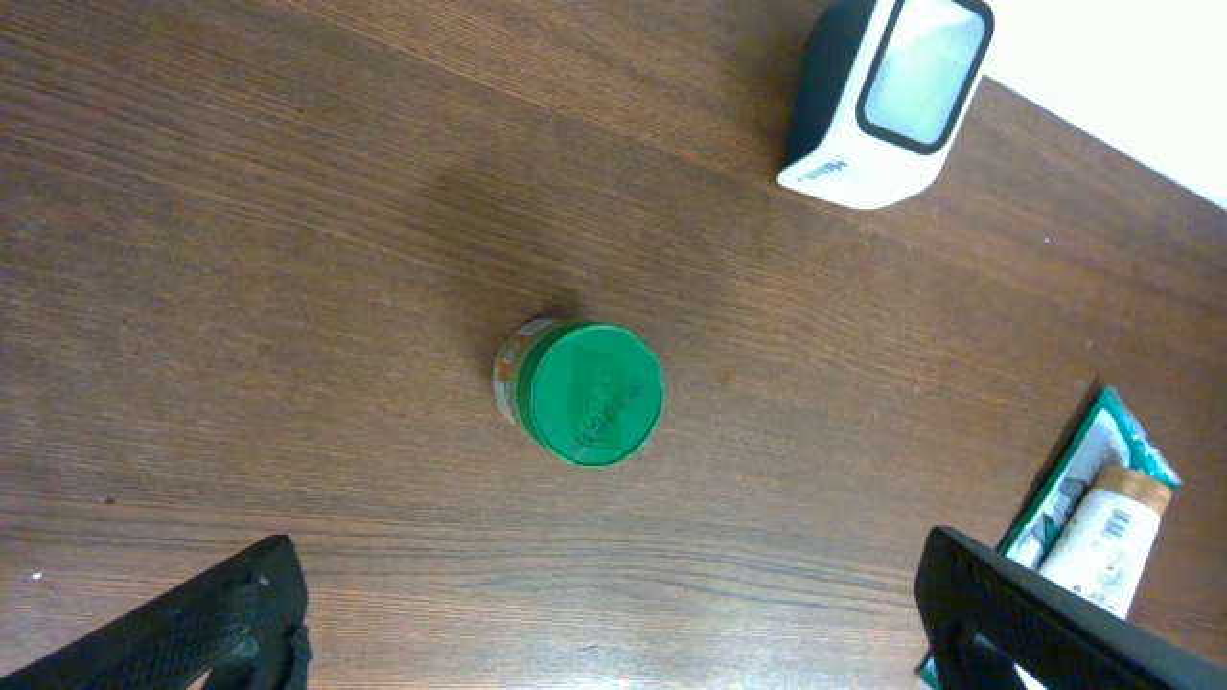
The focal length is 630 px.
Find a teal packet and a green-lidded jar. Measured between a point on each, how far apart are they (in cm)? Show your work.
Teal packet: pixel (1109, 441), depth ≈ 54.3 cm
Green-lidded jar: pixel (578, 367), depth ≈ 27.6 cm
Offset across the image ≈ 45.7 cm
Depth offset = 54.3 - 27.6 = 26.7 cm
Total distance = sqrt(offset across the image^2 + depth offset^2) = sqrt(45.7^2 + 26.7^2) = 52.9 cm
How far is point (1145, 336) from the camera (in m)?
0.579
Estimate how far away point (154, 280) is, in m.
0.281
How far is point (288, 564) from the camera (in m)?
0.092
